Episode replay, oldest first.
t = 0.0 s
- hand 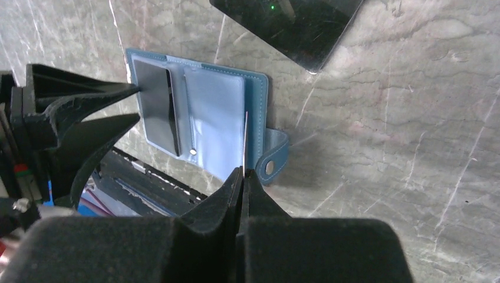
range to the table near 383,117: 143 millimeters
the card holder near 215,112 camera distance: 200 millimeters
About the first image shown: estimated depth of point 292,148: 189 millimeters
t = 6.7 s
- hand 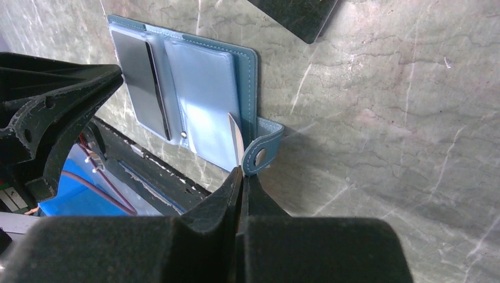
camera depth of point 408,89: 99 millimeters
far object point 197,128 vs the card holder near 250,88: point 197,128
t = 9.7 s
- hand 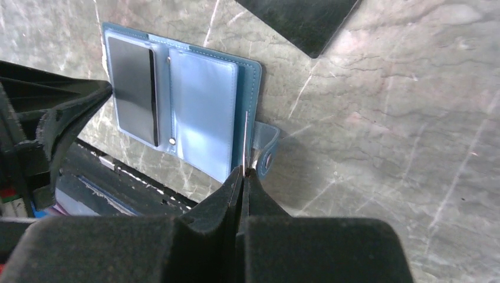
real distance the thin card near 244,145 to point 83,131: 249 millimeters
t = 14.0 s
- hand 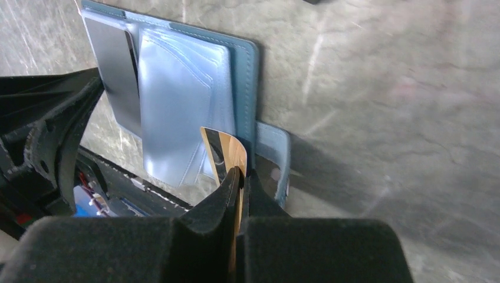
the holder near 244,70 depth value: 120 millimeters
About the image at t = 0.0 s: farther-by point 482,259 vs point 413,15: 33 millimeters
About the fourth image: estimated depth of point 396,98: 91 millimeters
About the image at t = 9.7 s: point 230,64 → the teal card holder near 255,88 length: 23 millimeters
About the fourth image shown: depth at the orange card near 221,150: 151 millimeters
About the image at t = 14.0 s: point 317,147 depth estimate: 122 millimeters
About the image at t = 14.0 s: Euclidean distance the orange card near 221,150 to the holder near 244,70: 51 millimeters
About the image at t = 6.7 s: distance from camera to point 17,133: 129 millimeters
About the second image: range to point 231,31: 141 millimeters
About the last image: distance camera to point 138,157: 270 millimeters
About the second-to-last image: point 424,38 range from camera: 117 millimeters
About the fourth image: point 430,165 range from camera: 95 millimeters
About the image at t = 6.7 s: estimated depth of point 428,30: 86 millimeters
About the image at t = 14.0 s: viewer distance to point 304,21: 98 millimeters
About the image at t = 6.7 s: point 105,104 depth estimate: 333 millimeters
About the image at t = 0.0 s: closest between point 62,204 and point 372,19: point 372,19
